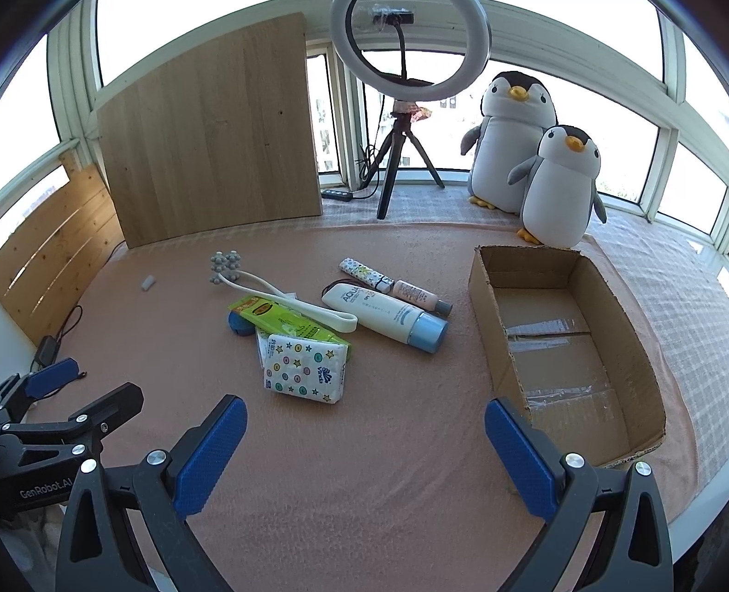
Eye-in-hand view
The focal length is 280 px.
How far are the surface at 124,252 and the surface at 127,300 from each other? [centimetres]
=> Around 27.5 centimetres, point to point.
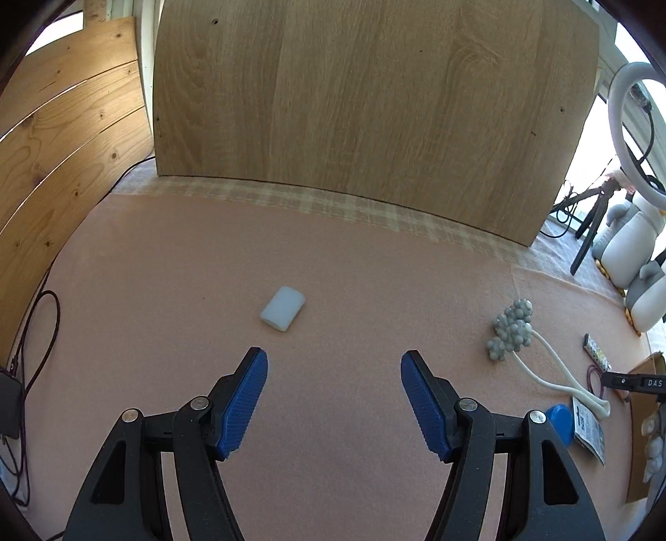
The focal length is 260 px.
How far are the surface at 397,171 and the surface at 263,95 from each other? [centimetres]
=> Around 17.0 centimetres, point to point.
